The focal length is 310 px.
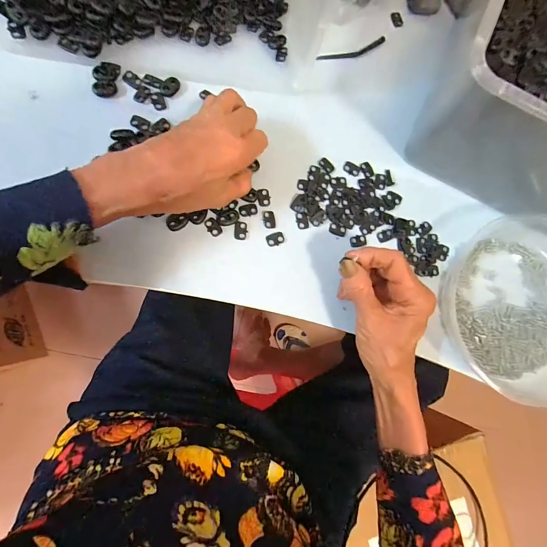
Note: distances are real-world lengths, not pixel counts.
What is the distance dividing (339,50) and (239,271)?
27.6cm

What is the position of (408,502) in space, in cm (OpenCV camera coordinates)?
(12.1, 20.5, 27.7)

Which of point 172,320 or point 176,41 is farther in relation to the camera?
point 172,320

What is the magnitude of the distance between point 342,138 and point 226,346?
0.316 metres

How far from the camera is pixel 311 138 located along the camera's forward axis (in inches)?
13.23

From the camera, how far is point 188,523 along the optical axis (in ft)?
0.771

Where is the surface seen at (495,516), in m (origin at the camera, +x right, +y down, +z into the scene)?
(0.406, 0.442, 0.566)

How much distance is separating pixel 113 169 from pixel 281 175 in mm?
163

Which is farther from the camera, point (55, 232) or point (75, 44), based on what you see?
point (75, 44)

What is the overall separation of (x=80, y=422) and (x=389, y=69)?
53.7 cm

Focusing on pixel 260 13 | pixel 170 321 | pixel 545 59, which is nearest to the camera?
pixel 545 59

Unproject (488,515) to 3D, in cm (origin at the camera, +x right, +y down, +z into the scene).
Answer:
(39.0, 43.8, 56.2)

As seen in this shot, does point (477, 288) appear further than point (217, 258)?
Yes

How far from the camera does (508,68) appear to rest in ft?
0.934

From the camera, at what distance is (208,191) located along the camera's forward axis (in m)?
0.256

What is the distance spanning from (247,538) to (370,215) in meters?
0.326

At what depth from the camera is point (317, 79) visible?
0.346m

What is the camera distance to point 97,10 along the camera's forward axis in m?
0.285

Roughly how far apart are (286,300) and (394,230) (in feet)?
0.466

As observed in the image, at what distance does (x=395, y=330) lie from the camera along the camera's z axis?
257 millimetres

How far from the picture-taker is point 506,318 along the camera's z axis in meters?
0.338

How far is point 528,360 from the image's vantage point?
1.092ft

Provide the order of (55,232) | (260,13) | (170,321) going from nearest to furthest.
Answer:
(55,232)
(260,13)
(170,321)
